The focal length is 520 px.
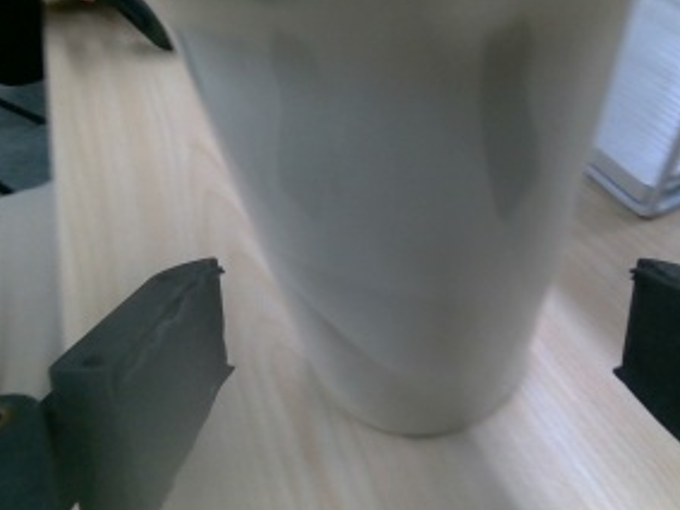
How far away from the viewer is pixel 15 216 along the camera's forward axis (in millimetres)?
353

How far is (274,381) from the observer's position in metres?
0.186

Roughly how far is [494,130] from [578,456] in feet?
0.397

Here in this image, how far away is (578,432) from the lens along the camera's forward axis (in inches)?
6.26

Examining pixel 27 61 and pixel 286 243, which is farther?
pixel 27 61

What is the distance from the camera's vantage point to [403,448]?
164 mm

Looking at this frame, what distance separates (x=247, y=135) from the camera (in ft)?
0.289

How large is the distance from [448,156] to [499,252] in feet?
0.103

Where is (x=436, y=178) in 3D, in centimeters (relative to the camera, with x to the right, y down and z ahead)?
(1.6, -1.3, 8.5)

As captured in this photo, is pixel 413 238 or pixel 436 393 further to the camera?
pixel 436 393

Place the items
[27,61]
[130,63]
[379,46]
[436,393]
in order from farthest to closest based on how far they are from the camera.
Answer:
1. [27,61]
2. [130,63]
3. [436,393]
4. [379,46]

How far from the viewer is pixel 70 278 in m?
0.230

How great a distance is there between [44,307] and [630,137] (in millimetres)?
318

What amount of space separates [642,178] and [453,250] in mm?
158

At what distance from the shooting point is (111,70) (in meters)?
0.341

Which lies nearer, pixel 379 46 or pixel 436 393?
pixel 379 46

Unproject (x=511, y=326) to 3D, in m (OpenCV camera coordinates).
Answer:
(0.045, 0.019, 0.133)

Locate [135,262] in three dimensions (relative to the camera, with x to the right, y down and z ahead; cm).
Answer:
(-8.8, 0.3, 23.3)

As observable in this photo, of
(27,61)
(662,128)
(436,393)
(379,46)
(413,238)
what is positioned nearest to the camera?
(379,46)

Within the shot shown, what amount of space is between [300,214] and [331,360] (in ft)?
0.205

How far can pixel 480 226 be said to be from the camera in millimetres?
97

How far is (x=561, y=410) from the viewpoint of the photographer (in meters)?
0.164

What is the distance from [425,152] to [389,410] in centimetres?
9.6
